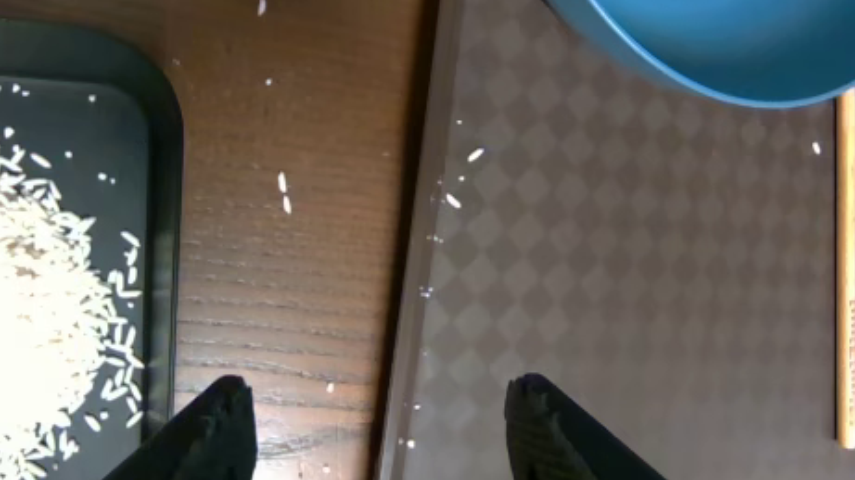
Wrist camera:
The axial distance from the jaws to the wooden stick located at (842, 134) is 18.9 centimetres.
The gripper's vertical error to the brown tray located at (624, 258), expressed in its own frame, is 6.0 centimetres down.
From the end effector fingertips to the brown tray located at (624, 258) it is 18.3 centimetres.
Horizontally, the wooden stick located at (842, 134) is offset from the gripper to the right.
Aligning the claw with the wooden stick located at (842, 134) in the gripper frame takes 21.7 centimetres to the right and 2.4 centimetres down.
